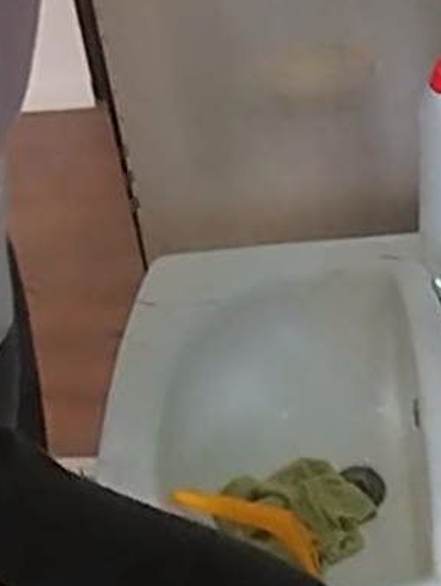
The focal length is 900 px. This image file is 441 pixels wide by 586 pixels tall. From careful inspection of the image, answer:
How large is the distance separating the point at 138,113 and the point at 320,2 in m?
0.284

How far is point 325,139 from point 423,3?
0.738 feet

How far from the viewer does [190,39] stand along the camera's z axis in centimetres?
111.1

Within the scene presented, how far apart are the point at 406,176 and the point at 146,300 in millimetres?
368

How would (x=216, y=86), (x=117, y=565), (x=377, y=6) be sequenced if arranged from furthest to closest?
(x=216, y=86)
(x=377, y=6)
(x=117, y=565)

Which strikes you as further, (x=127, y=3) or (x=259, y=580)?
(x=127, y=3)

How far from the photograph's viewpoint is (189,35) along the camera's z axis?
110.9 centimetres

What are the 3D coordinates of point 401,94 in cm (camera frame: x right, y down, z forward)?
(22.0, -24.1, 105.8)

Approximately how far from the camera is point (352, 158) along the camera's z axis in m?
1.137

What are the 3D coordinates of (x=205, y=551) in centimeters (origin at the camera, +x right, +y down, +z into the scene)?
(-0.7, 13.6, 48.8)

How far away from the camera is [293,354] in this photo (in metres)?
0.998

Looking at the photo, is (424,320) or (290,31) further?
(290,31)

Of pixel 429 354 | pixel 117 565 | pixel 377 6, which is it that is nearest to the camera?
pixel 117 565

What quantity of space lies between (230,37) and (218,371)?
16.29 inches

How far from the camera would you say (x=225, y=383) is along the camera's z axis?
39.47 inches

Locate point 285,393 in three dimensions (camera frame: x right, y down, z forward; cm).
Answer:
(7.2, 10.9, 98.5)

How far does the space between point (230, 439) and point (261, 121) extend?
0.415m

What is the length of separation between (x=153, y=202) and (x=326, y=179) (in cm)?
24.0

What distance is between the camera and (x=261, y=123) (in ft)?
3.756

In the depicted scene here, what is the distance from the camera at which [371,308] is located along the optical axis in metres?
0.995

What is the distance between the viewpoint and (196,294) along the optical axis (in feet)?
3.396

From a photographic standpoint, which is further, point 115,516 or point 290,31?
point 290,31

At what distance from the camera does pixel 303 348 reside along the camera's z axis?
998 millimetres
